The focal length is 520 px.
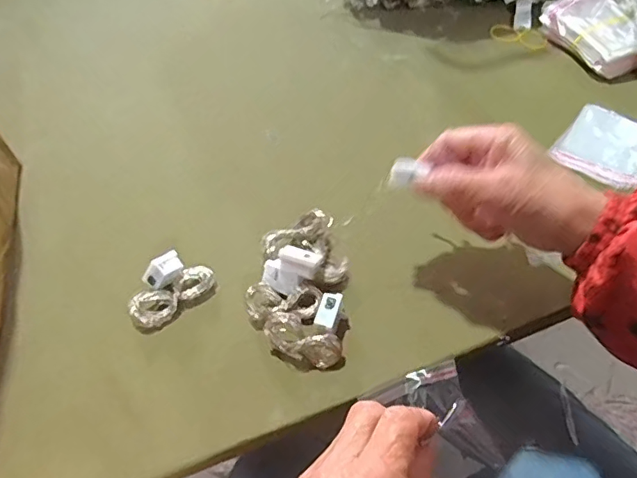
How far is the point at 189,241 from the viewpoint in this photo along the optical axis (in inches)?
16.81

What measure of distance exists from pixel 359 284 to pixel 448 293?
0.215 ft

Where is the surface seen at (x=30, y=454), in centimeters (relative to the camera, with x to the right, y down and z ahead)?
(-16.6, 12.6, 33.3)

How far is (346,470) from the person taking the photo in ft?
0.714

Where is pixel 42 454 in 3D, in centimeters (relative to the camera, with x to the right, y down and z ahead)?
(-15.9, 12.6, 33.2)

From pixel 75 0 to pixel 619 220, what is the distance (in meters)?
0.670

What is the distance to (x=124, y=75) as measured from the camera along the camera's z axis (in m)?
0.581

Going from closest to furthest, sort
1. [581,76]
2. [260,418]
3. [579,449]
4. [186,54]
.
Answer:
[260,418] → [579,449] → [581,76] → [186,54]

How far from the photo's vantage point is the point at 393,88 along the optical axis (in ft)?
1.725

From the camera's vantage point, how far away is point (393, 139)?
0.479m

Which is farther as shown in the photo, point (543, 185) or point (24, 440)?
point (24, 440)

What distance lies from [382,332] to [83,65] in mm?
453

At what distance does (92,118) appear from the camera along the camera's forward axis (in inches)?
21.23

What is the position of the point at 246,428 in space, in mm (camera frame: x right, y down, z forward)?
(-41, 114, 324)

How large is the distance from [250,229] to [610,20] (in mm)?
443

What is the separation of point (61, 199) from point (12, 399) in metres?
0.173

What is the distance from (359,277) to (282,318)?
7.3cm

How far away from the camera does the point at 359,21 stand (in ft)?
1.993

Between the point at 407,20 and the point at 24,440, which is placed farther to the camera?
the point at 407,20

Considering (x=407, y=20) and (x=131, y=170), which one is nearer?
(x=131, y=170)

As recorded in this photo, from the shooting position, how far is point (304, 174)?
1.507ft

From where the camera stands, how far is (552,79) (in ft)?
1.708

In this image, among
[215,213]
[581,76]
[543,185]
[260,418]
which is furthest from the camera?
[581,76]
